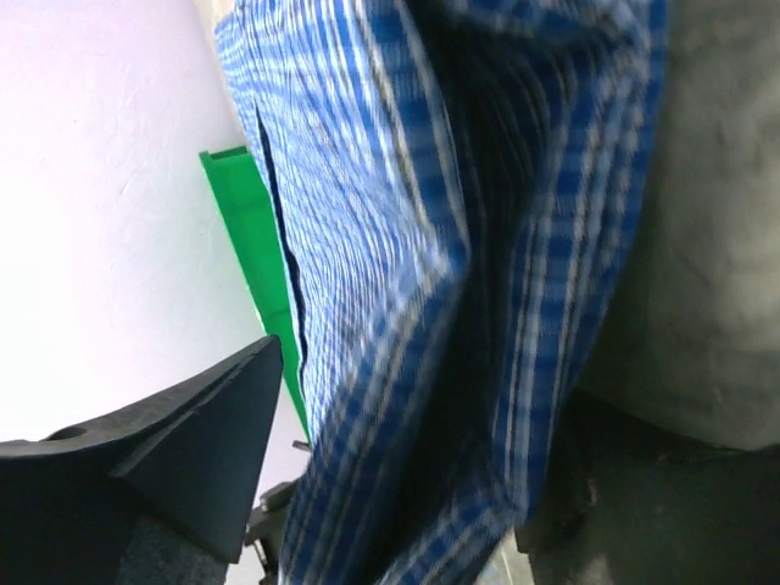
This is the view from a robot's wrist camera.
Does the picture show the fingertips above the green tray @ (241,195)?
No
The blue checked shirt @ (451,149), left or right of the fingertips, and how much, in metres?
Right: 0.013 meters
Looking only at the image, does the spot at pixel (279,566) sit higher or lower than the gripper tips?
Lower
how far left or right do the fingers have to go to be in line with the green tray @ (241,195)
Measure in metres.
Left: 0.160 meters
